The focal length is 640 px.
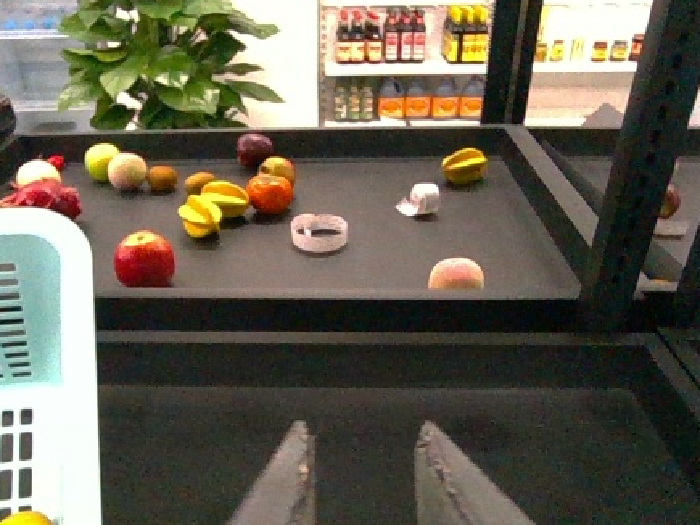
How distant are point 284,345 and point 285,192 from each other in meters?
0.533

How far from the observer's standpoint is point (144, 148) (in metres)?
1.530

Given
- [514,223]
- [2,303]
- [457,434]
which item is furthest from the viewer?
[514,223]

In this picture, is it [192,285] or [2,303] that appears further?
[192,285]

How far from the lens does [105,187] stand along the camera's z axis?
1.374 meters

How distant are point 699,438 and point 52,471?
62.2 cm

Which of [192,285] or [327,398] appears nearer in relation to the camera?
[327,398]

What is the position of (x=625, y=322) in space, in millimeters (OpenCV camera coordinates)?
(344, 77, 830)

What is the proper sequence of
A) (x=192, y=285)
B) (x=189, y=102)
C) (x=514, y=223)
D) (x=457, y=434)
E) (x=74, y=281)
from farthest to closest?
(x=189, y=102)
(x=514, y=223)
(x=192, y=285)
(x=457, y=434)
(x=74, y=281)

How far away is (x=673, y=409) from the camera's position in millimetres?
721

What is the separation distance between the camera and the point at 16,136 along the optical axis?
4.888 feet

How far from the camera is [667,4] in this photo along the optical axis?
2.137 feet

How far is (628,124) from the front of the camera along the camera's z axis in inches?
28.64

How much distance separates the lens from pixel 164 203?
130.0 cm

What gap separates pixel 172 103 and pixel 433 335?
1682 mm

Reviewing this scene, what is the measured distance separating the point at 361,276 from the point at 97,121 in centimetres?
160.7

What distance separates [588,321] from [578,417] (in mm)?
127

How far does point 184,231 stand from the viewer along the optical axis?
3.907 ft

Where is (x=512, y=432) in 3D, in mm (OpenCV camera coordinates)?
(187, 197, 747)

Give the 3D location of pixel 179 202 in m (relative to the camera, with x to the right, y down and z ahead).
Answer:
(-0.353, -0.124, 1.307)

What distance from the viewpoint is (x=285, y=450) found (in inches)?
3.58

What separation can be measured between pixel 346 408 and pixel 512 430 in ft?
0.637

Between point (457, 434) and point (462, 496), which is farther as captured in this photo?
point (457, 434)
